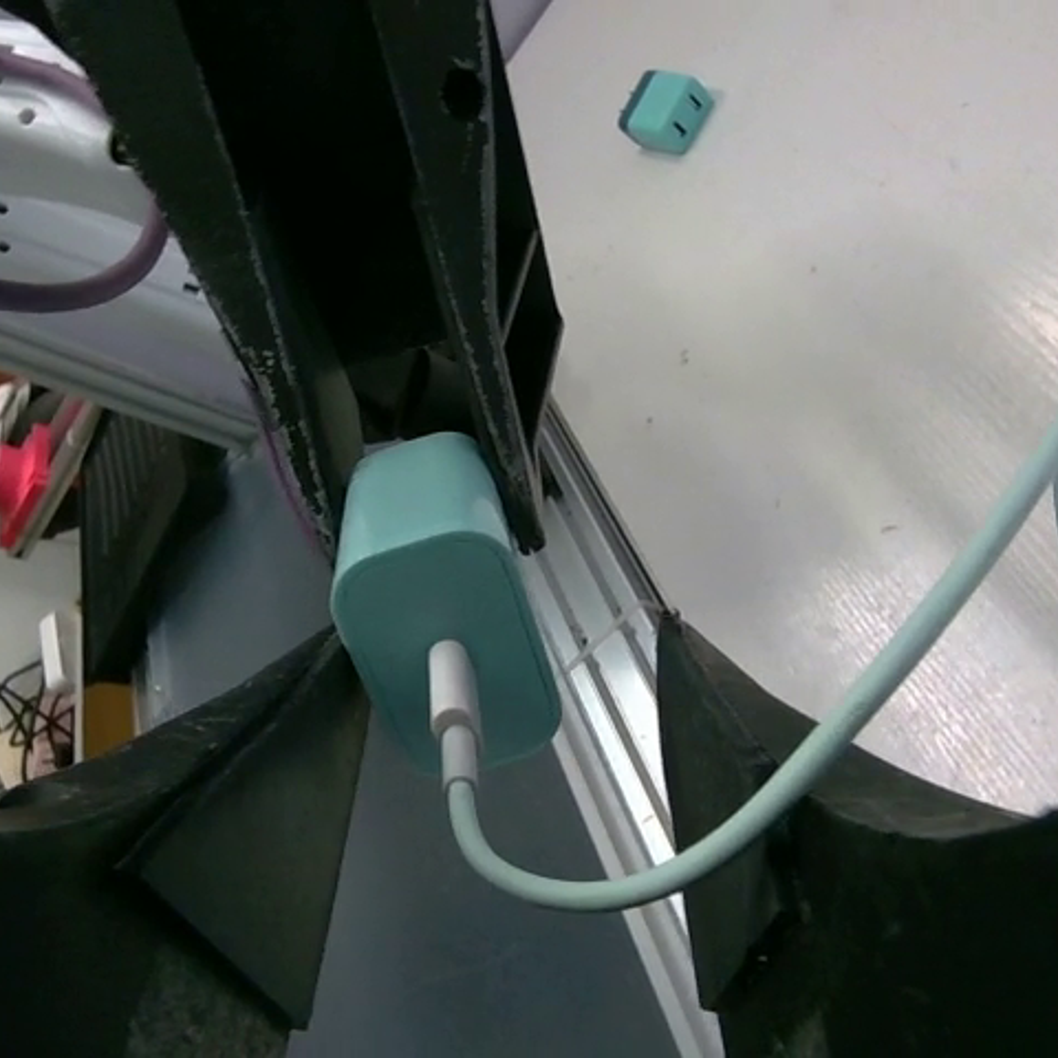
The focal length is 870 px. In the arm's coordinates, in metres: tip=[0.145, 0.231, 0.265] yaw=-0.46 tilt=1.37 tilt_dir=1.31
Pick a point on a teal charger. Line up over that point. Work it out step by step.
Teal charger: pixel (426, 560)
Where the gripper would land: (513, 632)
Offset right in the picture ≈ 0.012 m (measured parallel to the ground, though from here the point appears left of the landing spot)
Offset up in the picture ≈ 0.003 m
Picture right, in the arm's axes = (cos(yaw), sin(yaw)) = (cos(-0.46), sin(-0.46)) = (0.896, -0.444)
Picture up, in the arm's axes = (-sin(yaw), cos(yaw)) = (0.444, 0.896)
Move = offset right × picture right + offset up × picture up = 0.012 × (0.896, -0.444) + 0.003 × (0.444, 0.896) = (0.012, -0.003) m
Goal = tip + move = (0.145, 0.231) + (0.012, -0.003) = (0.157, 0.228) m
Distance to move = √(0.012² + (-0.003)²) = 0.012 m
Lined up before the move (within 0.02 m)? 0.012 < 0.02, so yes
